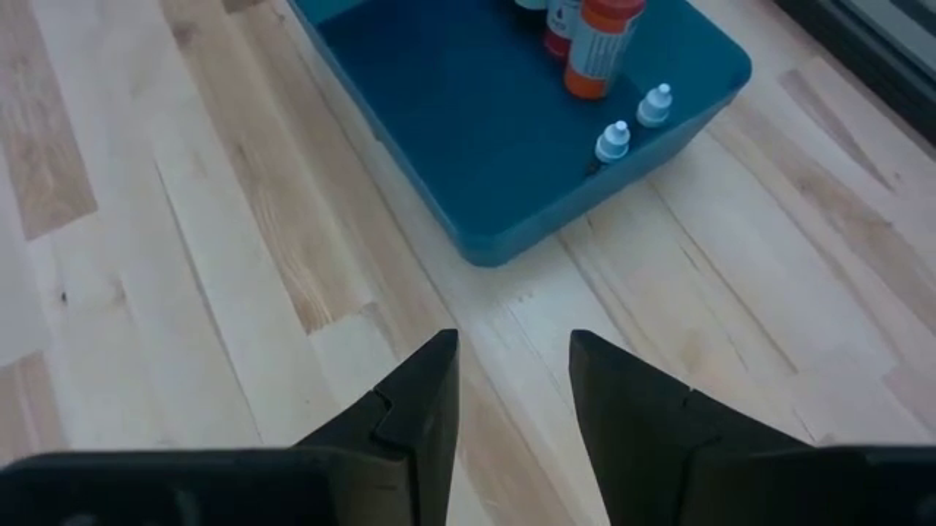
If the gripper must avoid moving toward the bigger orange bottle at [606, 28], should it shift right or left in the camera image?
left
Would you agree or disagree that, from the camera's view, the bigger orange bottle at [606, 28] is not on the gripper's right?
disagree
